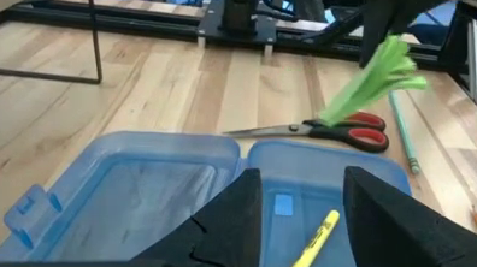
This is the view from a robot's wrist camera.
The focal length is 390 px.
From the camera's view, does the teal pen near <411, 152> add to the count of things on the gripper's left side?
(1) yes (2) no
2
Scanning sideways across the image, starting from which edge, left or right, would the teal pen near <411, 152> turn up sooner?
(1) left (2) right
2
